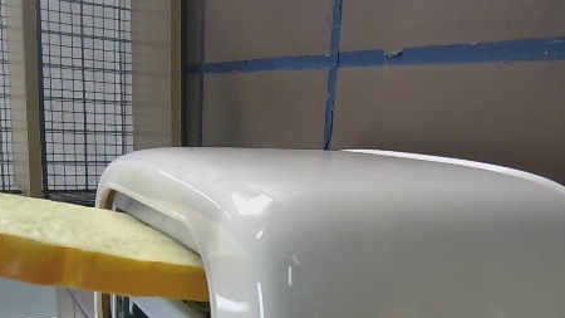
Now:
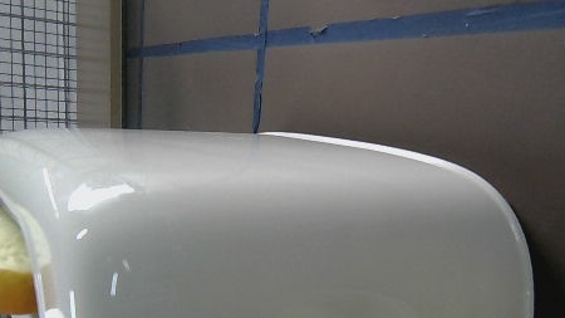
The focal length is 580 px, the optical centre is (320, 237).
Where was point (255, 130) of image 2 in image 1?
[327, 145]
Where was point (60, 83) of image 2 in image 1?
[117, 97]
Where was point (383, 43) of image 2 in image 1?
[461, 66]
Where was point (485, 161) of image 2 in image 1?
out of view
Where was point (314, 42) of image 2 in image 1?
[388, 63]
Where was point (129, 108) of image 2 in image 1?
[189, 121]
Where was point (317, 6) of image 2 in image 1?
[391, 31]
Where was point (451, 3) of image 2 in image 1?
[530, 32]
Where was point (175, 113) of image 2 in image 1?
[239, 127]
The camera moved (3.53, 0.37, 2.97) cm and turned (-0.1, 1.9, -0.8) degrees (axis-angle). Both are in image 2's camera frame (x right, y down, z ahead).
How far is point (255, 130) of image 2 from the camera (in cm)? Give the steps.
In image 1: (327, 145)
Lens distortion: small
Corrected for the turn = (327, 145) rotated by (0.1, -1.9, 0.8) degrees = (309, 144)
Shift in x = 309 - 255 = 54 px
Pixels from centre = 309 - 320 = -11 px
Depth = (focal length * move right - pixels from centre * move ahead) / shift = (580 * 3.53 - (-11) * 2.97) / 54 = (2047.4 - (-32.67)) / 54 = 2080.07 / 54 = 38.5 cm
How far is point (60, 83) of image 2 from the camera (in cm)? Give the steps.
In image 1: (117, 97)
Lens distortion: small
Corrected for the turn = (117, 97) rotated by (0.1, -1.9, 0.8) degrees = (97, 91)
Shift in x = 97 - 60 = 37 px
Pixels from centre = 97 - 320 = -223 px
Depth = (focal length * move right - pixels from centre * move ahead) / shift = (580 * 3.53 - (-223) * 2.97) / 37 = (2047.4 - (-662.31)) / 37 = 2709.71 / 37 = 73.2 cm
